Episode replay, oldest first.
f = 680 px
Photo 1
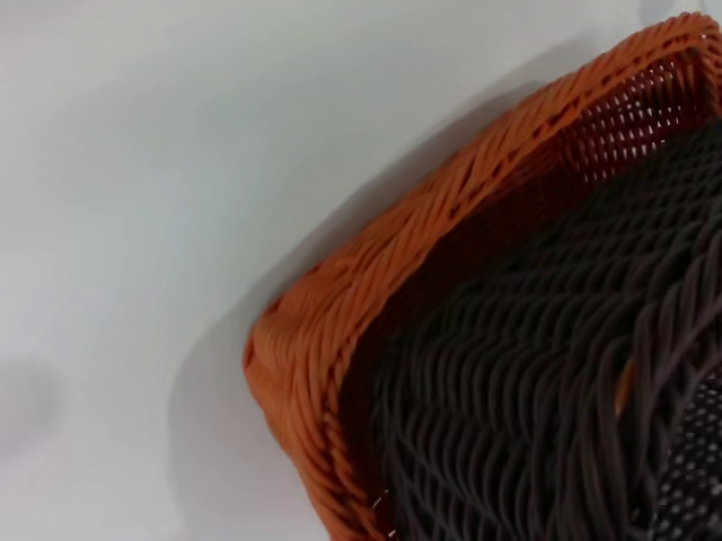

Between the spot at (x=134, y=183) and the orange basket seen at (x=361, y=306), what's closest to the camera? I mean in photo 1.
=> orange basket seen at (x=361, y=306)
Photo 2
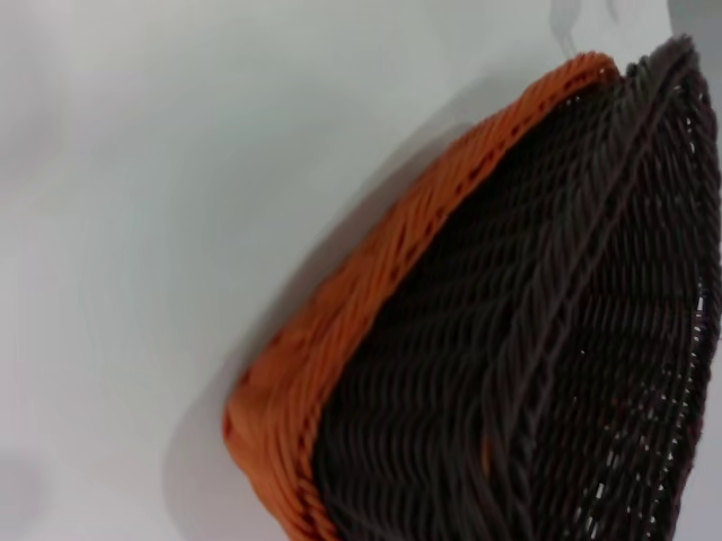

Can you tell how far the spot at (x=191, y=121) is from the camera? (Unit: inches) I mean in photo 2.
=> 11.2
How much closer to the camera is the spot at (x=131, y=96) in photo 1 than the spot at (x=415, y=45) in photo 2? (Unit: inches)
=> 5.8
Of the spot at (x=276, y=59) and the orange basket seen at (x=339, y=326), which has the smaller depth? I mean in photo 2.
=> orange basket seen at (x=339, y=326)
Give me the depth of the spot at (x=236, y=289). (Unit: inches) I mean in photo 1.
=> 10.9
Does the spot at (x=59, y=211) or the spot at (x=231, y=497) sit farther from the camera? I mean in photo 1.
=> spot at (x=231, y=497)
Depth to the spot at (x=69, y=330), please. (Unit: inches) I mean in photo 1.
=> 9.2
